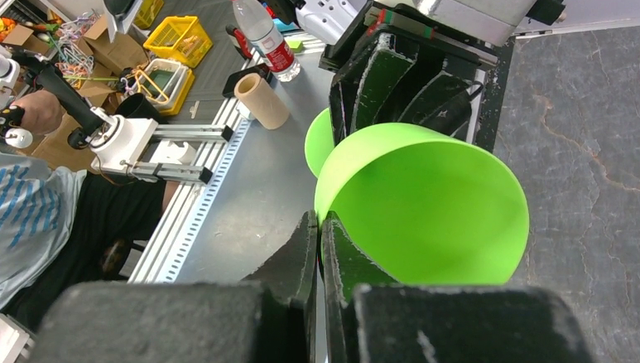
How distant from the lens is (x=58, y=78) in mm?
800

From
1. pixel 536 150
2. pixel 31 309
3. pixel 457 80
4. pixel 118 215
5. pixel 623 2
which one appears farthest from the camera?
pixel 118 215

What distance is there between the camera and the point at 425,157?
17.3cm

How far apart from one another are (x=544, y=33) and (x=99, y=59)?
10.145ft

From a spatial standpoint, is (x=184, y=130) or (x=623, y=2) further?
(x=184, y=130)

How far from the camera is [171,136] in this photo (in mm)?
881

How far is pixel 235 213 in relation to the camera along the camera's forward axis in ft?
2.23

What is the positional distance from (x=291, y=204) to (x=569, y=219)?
0.41 m

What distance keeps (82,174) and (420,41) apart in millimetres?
1150

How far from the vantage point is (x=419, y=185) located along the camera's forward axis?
17.9cm

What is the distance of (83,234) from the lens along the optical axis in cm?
98.8

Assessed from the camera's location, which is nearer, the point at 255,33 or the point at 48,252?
the point at 255,33

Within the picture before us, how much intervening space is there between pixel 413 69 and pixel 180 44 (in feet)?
9.16

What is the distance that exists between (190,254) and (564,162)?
0.63m

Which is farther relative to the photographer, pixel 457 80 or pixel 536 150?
pixel 536 150

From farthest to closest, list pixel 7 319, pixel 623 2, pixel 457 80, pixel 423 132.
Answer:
pixel 7 319
pixel 623 2
pixel 457 80
pixel 423 132

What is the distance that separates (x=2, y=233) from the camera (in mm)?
845

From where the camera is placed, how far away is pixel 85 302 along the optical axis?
34 mm

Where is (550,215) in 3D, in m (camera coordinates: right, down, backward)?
(0.292, 0.043, -0.445)

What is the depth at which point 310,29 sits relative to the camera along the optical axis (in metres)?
0.48

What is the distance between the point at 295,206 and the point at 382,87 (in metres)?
0.44

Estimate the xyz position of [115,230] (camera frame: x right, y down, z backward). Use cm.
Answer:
(-58.6, 14.1, -102.9)

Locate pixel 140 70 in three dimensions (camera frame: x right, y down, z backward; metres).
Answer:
(-1.297, -0.800, -2.574)
